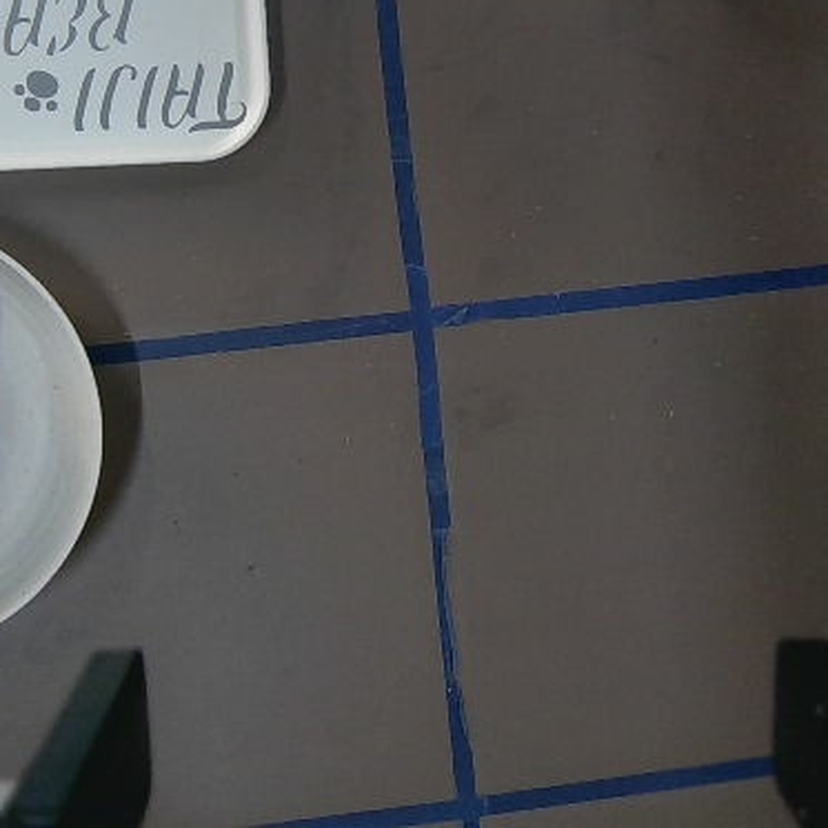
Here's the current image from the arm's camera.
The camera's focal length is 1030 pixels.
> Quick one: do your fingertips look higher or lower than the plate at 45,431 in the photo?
In the photo, the fingertips appear lower than the plate at 45,431.
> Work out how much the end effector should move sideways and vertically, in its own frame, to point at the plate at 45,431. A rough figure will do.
It's 168 mm to the left and 42 mm down in the gripper's frame.
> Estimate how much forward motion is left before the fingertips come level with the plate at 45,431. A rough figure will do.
320 mm ahead.
